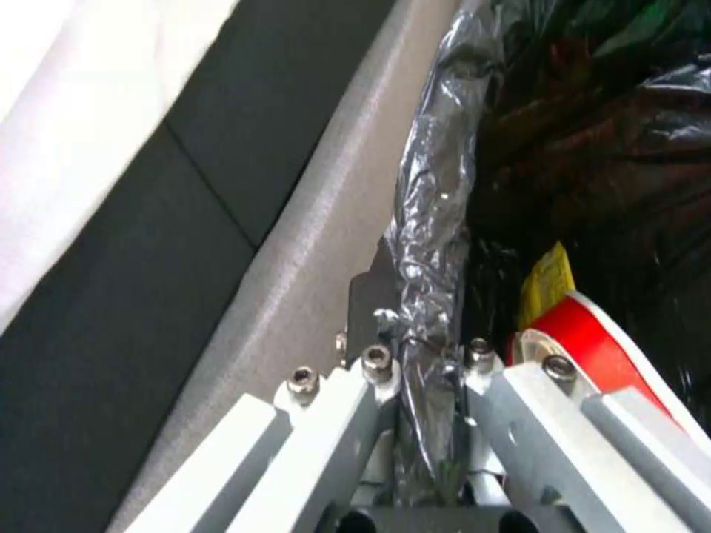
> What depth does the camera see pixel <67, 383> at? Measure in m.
0.228
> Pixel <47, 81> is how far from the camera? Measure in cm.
15.9
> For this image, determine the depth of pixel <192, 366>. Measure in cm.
30.6
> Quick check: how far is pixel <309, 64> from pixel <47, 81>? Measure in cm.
23.3
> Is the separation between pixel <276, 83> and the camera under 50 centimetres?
Yep.
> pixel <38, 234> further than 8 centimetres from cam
Yep.
